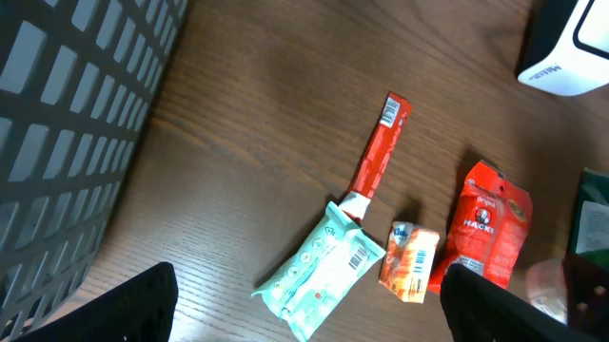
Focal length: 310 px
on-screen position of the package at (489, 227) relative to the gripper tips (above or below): Above.
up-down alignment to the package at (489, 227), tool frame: Down: 128mm.
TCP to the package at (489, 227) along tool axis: 201mm.
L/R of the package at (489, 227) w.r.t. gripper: Right.
